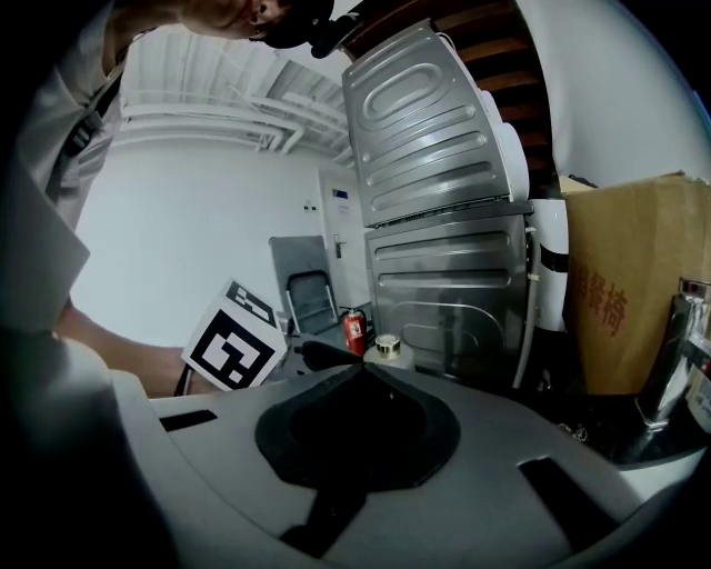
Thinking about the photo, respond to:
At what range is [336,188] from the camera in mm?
2267

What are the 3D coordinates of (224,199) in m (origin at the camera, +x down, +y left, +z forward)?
(-0.818, 1.328, 1.272)

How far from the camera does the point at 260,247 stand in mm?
1559

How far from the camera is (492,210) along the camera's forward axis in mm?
326

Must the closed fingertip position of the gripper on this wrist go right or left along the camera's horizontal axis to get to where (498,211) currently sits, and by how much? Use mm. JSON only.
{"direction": "right", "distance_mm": 337}

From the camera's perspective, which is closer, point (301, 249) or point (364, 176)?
point (364, 176)

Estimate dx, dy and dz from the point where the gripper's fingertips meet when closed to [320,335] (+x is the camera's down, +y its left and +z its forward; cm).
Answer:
(55.3, 46.3, 176.9)

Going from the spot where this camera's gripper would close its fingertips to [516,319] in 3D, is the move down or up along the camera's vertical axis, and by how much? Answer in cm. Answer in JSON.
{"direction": "down", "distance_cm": 4.0}

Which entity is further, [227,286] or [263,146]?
[263,146]

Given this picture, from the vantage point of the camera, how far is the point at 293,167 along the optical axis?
1.78 metres

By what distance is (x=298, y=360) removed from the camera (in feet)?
0.53

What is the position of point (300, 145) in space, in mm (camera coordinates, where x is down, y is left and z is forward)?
(-1859, 812, 1806)

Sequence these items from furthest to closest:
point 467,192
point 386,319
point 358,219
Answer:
1. point 358,219
2. point 386,319
3. point 467,192

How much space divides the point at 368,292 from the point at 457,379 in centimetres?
229.3

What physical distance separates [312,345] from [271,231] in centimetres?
180.9

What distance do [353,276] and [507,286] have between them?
223.1 centimetres

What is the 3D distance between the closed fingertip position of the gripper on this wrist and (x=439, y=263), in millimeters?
426

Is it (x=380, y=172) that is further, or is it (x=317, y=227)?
(x=317, y=227)

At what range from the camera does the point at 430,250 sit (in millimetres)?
459

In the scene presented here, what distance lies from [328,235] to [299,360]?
7.136 feet

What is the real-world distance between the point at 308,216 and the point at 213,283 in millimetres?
1304

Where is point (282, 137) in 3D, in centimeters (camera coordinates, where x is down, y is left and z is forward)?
(-159.7, 85.5, 139.0)

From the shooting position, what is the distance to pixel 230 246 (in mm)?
1343

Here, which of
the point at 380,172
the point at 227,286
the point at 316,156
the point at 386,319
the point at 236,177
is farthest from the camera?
the point at 316,156

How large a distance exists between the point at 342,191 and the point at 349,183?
236 millimetres

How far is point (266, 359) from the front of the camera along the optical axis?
0.10 meters

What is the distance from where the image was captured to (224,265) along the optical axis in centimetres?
131.3
